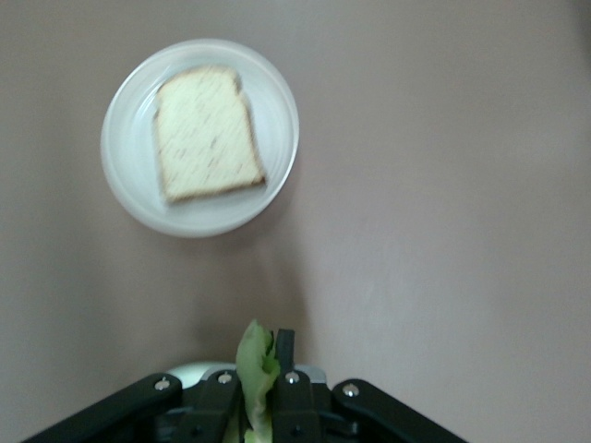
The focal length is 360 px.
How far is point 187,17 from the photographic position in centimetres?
39.7

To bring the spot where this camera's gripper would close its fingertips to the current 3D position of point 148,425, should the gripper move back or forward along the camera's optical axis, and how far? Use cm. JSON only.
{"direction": "back", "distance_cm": 6.3}

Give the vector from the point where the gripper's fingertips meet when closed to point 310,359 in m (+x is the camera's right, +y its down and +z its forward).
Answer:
(0.024, 0.077, 0.193)

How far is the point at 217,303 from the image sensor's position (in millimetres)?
365

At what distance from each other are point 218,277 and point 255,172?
114mm

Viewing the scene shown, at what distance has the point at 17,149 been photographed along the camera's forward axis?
38.9 centimetres

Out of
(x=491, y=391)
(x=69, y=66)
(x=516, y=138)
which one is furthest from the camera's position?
(x=69, y=66)

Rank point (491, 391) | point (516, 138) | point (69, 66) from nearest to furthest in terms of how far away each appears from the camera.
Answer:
point (491, 391)
point (516, 138)
point (69, 66)

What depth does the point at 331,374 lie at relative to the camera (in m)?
0.35

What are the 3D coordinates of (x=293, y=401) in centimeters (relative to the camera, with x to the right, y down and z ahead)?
(-0.1, 5.2, 10.4)

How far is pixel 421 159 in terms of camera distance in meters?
0.37

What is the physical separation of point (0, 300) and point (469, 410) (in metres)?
0.49

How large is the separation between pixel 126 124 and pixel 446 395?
426mm

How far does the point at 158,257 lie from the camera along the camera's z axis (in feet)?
1.22

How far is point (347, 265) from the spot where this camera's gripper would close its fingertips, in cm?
21.1

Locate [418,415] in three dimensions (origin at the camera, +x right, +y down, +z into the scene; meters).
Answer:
(0.034, 0.054, 0.099)

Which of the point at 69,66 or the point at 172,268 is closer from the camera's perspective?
the point at 172,268

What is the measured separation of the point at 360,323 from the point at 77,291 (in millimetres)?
296

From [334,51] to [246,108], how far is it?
11.8 centimetres

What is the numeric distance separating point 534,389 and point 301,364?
0.23 m

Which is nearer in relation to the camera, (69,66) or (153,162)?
(153,162)

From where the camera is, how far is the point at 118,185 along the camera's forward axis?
1.177ft

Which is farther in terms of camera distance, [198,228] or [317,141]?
[317,141]

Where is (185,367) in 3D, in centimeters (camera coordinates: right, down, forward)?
(-10.9, 14.0, 34.4)

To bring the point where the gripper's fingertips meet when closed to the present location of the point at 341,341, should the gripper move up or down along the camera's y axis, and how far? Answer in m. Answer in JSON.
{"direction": "down", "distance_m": 0.059}

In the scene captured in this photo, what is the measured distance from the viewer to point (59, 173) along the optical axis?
385 mm

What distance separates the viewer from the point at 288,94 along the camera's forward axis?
38.3 centimetres
